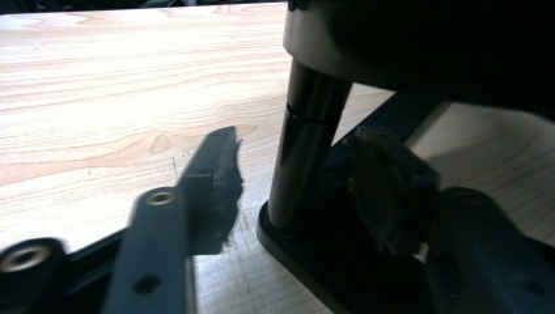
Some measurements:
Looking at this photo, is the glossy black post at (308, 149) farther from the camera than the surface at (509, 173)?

No

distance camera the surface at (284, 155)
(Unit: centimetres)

8.9 cm

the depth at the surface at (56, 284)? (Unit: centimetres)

5.3 cm

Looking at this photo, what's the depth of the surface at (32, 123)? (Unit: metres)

0.163 m

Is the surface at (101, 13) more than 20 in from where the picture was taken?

No

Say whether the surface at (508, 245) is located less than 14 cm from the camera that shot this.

Yes

